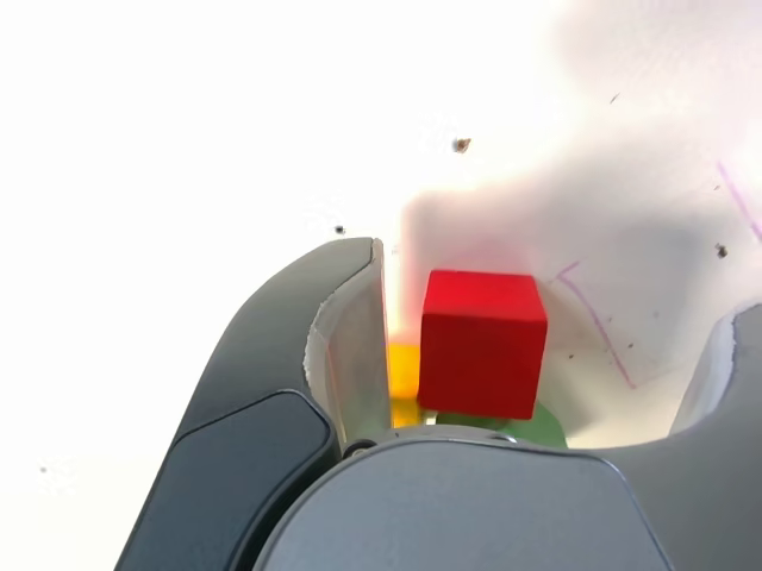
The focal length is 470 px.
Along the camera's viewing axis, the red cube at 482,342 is 154 mm out.
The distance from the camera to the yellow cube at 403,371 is 195 mm.
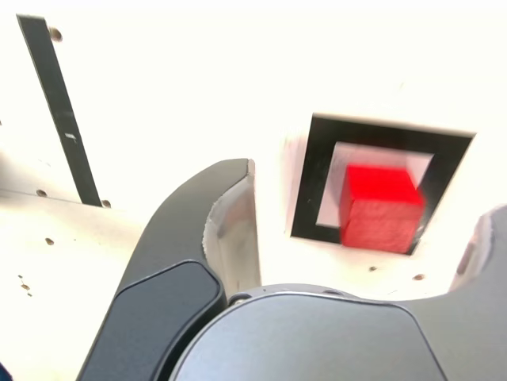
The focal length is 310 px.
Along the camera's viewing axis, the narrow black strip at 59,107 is 225 mm out.
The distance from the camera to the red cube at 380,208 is 179 mm.
